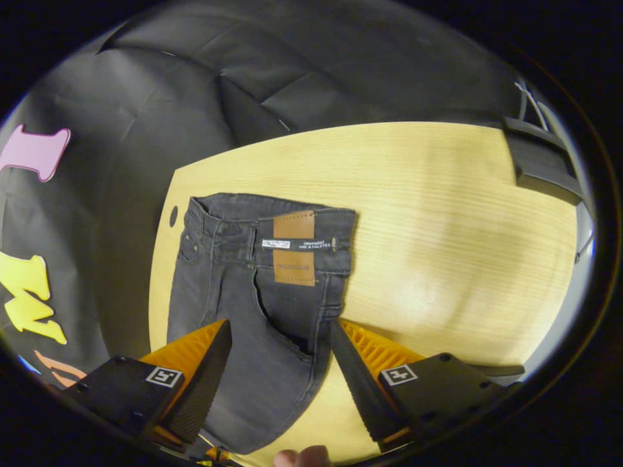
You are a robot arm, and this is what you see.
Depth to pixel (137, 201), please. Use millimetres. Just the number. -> 388
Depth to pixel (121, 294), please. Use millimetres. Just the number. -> 357
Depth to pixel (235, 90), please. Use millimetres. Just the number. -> 461
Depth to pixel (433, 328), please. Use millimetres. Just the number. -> 101
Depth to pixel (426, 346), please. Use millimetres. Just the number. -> 100
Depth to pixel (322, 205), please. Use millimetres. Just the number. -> 162
